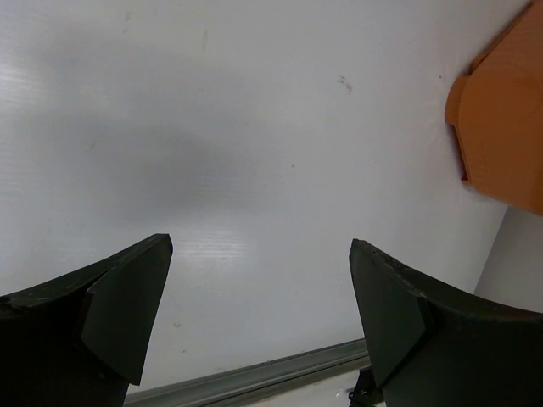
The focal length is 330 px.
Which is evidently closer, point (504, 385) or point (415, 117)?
point (504, 385)

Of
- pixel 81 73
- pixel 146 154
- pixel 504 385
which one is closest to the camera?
pixel 504 385

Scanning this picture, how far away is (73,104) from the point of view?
0.841 ft

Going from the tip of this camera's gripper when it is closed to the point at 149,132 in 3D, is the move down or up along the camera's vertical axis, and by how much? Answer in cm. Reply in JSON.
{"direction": "up", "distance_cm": 8.2}

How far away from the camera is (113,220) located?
299 mm

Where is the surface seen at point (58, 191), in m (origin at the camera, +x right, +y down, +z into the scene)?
(-0.174, -0.013, 0.269)

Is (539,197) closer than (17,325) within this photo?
No

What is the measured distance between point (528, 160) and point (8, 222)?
1.879 ft

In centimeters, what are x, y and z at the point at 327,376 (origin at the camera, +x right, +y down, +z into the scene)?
(9.4, 28.7, 55.8)

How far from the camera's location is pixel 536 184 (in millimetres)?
448

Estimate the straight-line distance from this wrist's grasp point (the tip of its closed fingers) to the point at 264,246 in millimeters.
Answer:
252

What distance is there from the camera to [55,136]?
0.257 metres

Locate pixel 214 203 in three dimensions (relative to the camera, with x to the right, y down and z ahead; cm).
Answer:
(-5.9, -0.3, 34.7)

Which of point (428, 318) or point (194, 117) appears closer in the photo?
point (428, 318)

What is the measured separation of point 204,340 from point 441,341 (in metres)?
0.374

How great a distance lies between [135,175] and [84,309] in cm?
23.3

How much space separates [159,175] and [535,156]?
0.453m

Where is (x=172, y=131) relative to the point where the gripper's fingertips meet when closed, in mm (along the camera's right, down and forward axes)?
(-84, -85, 153)

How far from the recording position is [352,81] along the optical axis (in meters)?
0.392

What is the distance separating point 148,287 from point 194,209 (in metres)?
0.217

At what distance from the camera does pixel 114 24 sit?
10.00 inches

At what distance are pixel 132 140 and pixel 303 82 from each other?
0.186 m

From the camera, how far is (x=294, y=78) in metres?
0.350

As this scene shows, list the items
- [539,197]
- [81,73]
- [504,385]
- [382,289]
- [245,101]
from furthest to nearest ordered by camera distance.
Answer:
[539,197] > [245,101] > [81,73] > [382,289] > [504,385]

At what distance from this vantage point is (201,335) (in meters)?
0.394

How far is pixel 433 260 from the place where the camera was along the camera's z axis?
62.4 centimetres

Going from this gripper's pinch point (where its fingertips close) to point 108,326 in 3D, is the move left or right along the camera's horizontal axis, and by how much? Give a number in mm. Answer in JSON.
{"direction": "left", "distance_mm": 41}
